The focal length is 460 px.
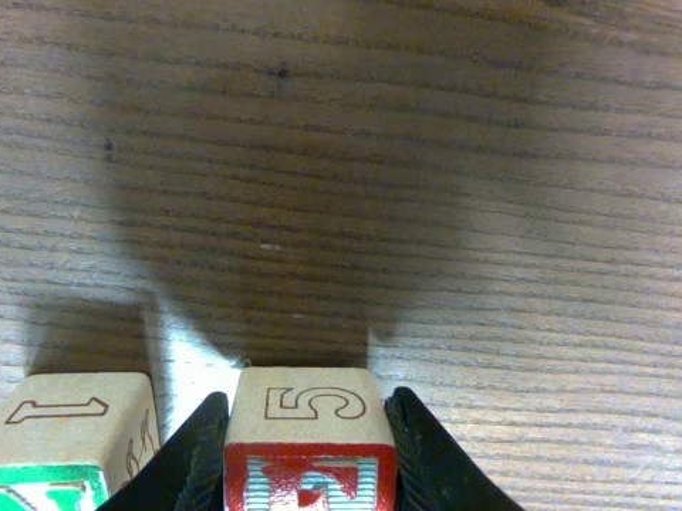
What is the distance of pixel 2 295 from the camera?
0.313 feet

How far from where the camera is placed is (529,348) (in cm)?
11.6

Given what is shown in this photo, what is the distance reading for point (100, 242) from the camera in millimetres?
95

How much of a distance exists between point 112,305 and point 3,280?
2.4cm

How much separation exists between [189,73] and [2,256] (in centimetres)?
5.7

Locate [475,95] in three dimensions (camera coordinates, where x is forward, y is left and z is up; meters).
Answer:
(0.097, -0.027, 0.033)

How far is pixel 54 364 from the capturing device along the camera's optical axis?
0.10 m

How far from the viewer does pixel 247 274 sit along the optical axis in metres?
0.10

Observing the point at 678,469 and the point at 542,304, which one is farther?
the point at 678,469

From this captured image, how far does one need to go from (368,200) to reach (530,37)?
45mm

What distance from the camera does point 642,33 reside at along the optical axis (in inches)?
3.85

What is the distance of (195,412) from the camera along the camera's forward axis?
80 mm

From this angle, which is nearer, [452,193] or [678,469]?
[452,193]

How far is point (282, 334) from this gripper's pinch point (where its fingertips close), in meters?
0.02

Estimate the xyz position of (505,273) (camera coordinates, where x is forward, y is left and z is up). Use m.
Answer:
(0.109, -0.037, -0.004)

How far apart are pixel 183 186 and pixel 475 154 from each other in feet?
0.20

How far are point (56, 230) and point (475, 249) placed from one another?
0.301 ft

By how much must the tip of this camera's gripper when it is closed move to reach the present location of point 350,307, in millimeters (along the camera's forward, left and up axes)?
(12, -11, 22)

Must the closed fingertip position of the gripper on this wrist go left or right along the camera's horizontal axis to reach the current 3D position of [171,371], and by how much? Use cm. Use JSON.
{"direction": "left", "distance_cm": 3.1}

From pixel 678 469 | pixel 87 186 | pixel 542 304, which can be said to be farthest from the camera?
pixel 678 469

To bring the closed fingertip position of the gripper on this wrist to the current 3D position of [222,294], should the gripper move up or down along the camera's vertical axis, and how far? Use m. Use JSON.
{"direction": "up", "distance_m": 0.025}

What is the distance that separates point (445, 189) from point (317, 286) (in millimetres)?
35

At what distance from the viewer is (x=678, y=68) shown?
101mm

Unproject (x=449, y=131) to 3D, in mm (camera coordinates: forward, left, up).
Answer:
(98, -22, 26)

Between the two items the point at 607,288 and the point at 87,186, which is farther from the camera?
the point at 607,288

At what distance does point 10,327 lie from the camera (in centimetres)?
9.8

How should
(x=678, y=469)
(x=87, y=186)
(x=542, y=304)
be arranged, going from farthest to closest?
(x=678, y=469) → (x=542, y=304) → (x=87, y=186)
